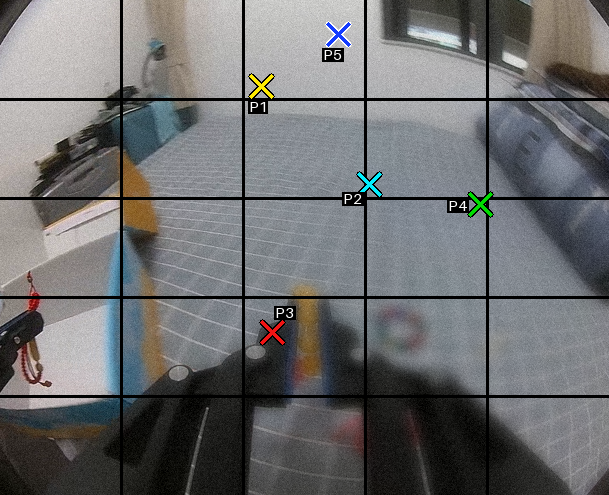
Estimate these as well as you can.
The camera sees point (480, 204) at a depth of 0.54 m.
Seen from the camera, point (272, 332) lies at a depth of 0.09 m.
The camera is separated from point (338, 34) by 0.75 m.
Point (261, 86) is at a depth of 0.99 m.
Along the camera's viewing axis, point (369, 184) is 0.62 m out.
